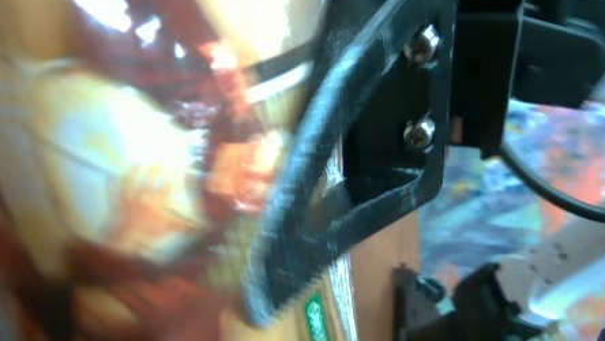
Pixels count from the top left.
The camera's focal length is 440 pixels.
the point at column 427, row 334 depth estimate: 470 millimetres
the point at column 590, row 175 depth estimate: 923 millimetres
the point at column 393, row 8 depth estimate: 73 millimetres
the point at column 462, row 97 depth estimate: 126 millimetres
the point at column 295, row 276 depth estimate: 66 millimetres
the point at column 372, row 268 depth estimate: 596 millimetres
